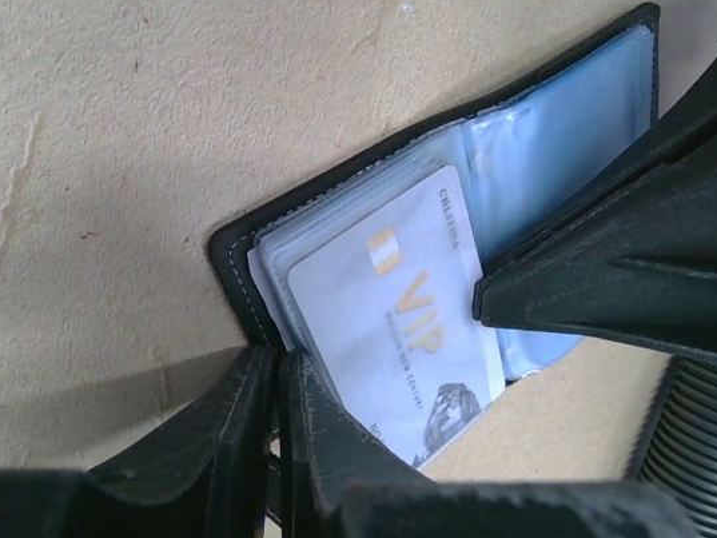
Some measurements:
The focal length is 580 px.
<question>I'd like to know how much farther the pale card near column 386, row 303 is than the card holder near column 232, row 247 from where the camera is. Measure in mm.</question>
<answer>21 millimeters</answer>
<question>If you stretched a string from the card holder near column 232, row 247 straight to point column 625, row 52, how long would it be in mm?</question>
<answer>131 millimeters</answer>
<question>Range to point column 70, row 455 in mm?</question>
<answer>130 millimeters</answer>
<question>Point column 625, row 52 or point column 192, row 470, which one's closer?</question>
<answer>Point column 192, row 470</answer>
